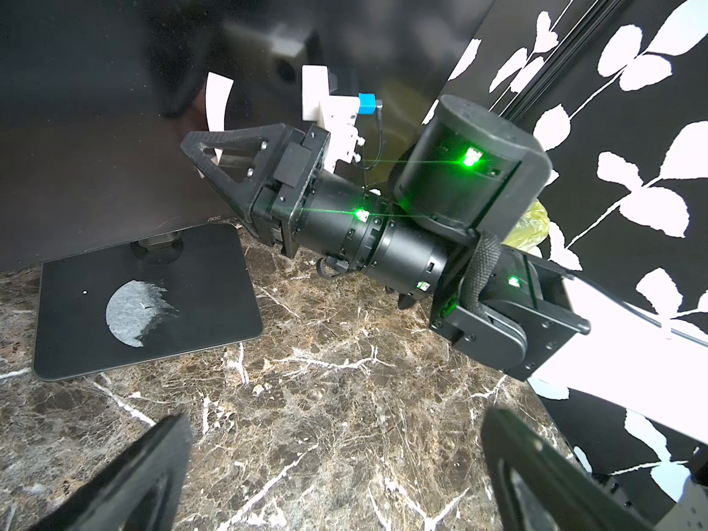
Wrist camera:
Operator: Estimate the distance between the camera and the base plate at pixel (205, 275).
Robot: 44.5 centimeters.
Operator: How far away does the spot at (418, 209) sit from the point where this was shot?
Robot: 17.4 centimeters.
Operator: How far into the scene is the spot at (364, 450), counting from the camera?
Robot: 43.7 centimeters.
Operator: Work out how far the spot at (415, 176) is from the camera's viewpoint.
Robot: 16.5 centimeters.
Operator: I'd like the distance from the camera to the spot at (306, 492).
Robot: 36.9 centimeters.
Operator: Compare the depth of the spot at (210, 423) and the spot at (629, 351); which is closer to the camera?
Robot: The spot at (629, 351).
